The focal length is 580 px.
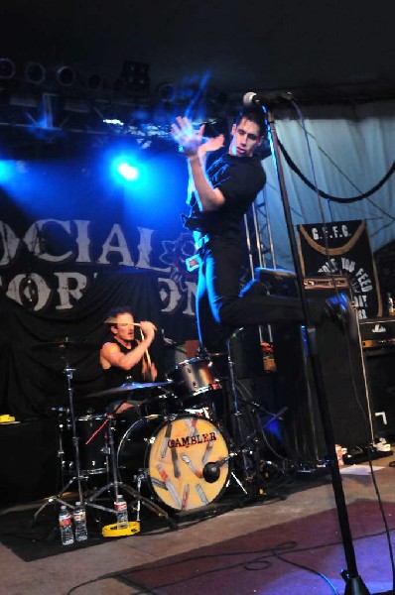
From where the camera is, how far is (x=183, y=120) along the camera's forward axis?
2.89 m

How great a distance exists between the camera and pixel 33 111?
6500 mm

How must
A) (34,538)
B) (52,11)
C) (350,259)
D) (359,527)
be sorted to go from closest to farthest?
(359,527) < (34,538) < (52,11) < (350,259)

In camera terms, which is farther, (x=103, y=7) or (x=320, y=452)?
(x=103, y=7)

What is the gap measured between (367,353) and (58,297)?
3.63m

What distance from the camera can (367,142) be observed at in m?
8.22

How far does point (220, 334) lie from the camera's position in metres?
3.85

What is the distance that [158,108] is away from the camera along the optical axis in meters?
7.08

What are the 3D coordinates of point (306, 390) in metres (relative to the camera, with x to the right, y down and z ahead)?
(0.93, 0.80, 5.02)

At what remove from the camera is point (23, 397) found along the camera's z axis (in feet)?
20.7

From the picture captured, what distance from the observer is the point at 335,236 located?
7.66 m

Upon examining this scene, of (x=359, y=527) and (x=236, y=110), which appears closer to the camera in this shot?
(x=359, y=527)

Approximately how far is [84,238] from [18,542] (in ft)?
14.0

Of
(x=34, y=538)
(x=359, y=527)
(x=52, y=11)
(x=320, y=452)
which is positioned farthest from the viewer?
(x=52, y=11)

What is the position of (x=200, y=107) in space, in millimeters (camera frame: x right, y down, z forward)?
(44, -2414, 7418)

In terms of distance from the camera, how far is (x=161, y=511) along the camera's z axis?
3926 millimetres

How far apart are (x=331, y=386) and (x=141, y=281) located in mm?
3065

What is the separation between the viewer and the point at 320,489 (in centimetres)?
433

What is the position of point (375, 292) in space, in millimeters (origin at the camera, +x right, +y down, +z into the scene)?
(2291, -70, 7512)

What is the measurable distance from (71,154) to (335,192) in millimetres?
3579

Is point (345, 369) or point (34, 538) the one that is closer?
point (34, 538)

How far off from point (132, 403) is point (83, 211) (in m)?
3.56

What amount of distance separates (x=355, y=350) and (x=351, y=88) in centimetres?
456
